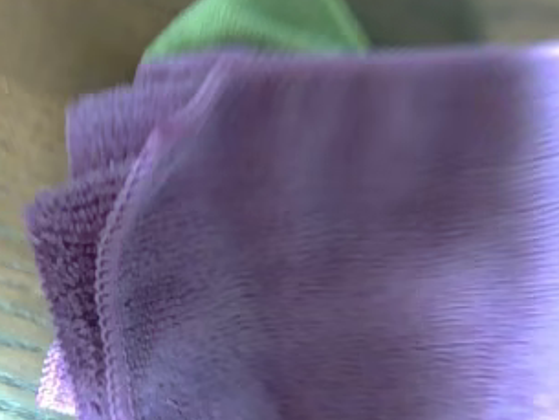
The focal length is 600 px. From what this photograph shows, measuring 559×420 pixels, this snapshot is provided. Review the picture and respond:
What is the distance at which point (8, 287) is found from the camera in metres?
0.206

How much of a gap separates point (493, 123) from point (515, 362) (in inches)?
2.71

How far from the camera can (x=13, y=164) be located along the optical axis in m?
0.209

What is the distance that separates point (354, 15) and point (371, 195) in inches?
4.96

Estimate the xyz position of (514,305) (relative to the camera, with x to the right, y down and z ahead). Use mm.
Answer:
(67, 27, 172)

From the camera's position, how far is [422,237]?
164 mm

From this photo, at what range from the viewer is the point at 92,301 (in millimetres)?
129

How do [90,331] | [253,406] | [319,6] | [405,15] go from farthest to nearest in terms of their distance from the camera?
1. [405,15]
2. [319,6]
3. [253,406]
4. [90,331]

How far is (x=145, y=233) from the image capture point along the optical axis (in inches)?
5.22

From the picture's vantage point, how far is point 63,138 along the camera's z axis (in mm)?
215

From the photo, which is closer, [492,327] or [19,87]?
[492,327]

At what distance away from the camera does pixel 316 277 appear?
157mm

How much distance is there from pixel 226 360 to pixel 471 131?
8.7 cm

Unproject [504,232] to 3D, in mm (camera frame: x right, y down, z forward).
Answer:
(62, 6, 169)

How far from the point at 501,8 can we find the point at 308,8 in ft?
0.351

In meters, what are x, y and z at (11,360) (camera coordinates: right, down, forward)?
(-0.096, 0.054, 0.205)

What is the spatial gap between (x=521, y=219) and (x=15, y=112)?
0.560 feet

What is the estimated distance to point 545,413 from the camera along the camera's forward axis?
0.178m

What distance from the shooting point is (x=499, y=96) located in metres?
0.160

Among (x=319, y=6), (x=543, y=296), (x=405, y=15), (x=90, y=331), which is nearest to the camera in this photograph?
(x=90, y=331)

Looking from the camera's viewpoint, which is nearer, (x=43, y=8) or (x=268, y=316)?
(x=268, y=316)

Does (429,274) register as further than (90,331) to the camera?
Yes

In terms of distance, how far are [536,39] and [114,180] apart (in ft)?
0.767
